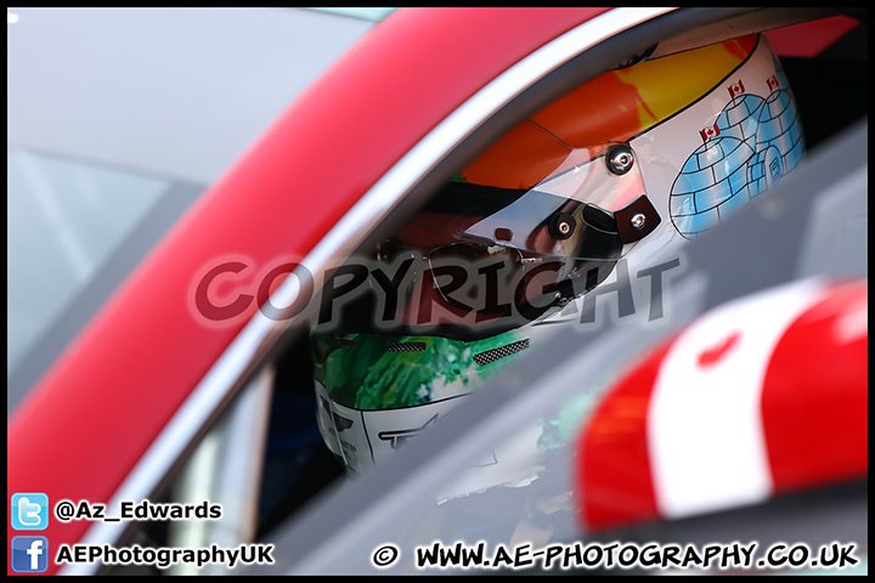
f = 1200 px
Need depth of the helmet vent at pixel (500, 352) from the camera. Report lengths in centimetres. 68.3 cm.
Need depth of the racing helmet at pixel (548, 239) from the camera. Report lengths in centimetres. 66.6 cm.
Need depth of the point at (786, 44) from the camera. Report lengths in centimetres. 83.0 cm.
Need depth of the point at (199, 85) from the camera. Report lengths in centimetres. 52.8 cm.
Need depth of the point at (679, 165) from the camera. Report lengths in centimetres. 68.9 cm.
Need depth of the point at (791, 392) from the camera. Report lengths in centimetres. 41.8 cm.
